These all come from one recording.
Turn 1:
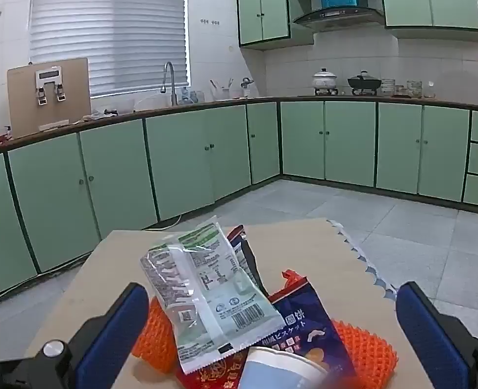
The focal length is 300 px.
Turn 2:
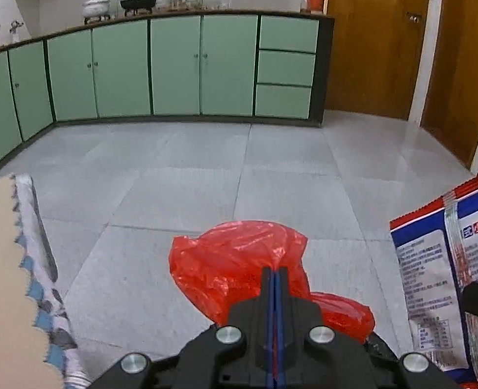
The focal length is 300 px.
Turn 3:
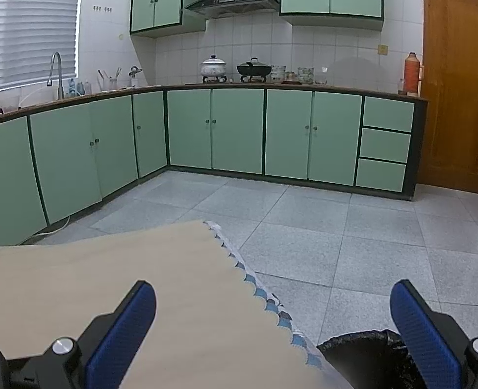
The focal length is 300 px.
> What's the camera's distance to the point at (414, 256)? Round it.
Depth: 4 feet.
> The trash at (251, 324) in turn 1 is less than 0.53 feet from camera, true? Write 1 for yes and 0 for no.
0
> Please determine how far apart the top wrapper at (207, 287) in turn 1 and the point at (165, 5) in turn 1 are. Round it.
Close to 9 feet.
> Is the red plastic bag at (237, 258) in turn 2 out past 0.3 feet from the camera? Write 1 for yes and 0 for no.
1
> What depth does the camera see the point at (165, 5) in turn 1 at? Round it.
Estimated at 7 feet.
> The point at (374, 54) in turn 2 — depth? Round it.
Estimated at 7 feet.
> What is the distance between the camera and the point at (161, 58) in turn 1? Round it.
Estimated at 8 feet.
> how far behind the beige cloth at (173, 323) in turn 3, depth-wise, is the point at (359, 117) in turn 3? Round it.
Roughly 5 feet farther from the camera.
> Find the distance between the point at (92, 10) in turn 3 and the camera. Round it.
Somewhere near 7 feet.
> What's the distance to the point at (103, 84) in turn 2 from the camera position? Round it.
I'd estimate 6 feet.
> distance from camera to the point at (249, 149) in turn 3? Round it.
Its depth is about 8 feet.
